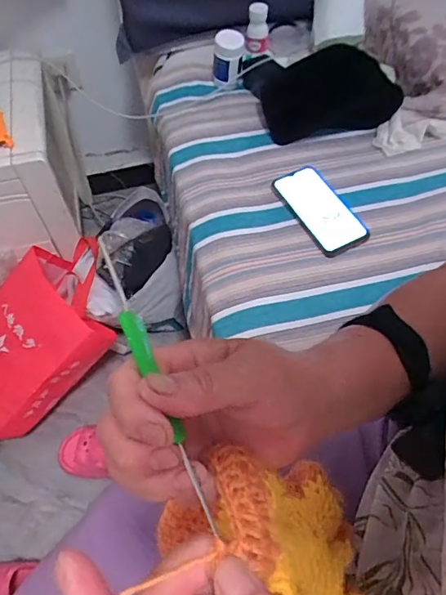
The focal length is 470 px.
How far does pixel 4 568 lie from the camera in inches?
34.07

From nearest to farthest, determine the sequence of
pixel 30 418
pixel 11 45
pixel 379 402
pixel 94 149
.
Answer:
pixel 379 402
pixel 30 418
pixel 11 45
pixel 94 149

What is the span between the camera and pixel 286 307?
64.6 cm

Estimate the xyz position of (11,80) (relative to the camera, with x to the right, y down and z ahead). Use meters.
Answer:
(-0.474, -0.485, 1.044)

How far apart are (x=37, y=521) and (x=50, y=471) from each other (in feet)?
0.334

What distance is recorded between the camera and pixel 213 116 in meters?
0.866

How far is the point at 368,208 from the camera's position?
0.748 m

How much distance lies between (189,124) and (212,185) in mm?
167

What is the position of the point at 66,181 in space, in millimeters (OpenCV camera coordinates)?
(-472, -351, 1410)

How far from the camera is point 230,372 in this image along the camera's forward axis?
0.214 metres

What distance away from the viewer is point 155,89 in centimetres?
91.0

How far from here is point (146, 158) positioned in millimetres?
1445

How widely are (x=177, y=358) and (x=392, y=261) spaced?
0.545 metres

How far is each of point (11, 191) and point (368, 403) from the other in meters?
0.850

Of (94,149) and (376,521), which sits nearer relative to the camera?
(376,521)

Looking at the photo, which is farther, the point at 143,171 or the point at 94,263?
the point at 143,171

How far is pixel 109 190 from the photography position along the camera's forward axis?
1489mm

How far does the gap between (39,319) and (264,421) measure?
32.39 inches

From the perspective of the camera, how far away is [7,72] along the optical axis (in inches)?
40.92

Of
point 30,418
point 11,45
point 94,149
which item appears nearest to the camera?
point 30,418

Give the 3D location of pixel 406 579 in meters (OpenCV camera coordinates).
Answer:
(0.139, 0.213, 0.354)

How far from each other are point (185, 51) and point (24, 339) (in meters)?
0.694

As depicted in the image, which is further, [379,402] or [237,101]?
[237,101]
